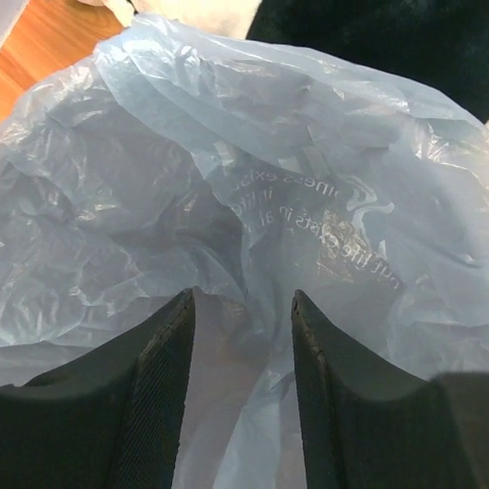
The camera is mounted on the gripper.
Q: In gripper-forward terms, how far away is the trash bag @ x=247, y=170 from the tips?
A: about 5.3 in
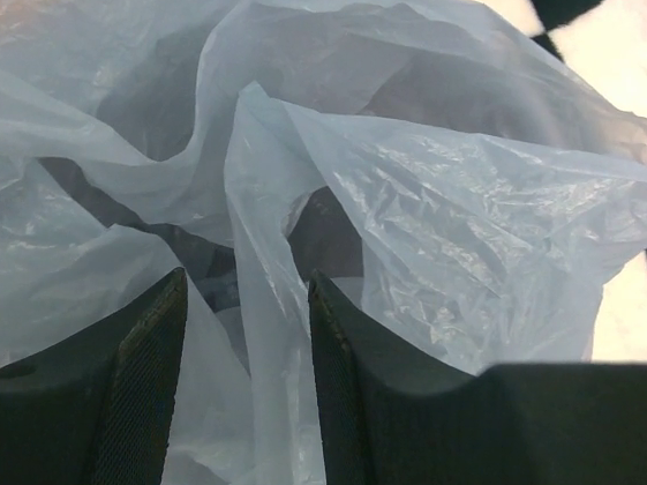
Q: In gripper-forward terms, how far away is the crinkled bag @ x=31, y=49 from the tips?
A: about 0.8 in
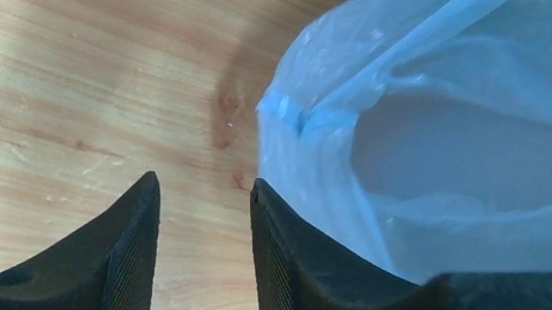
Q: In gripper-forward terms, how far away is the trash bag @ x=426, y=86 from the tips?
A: about 3.0 in
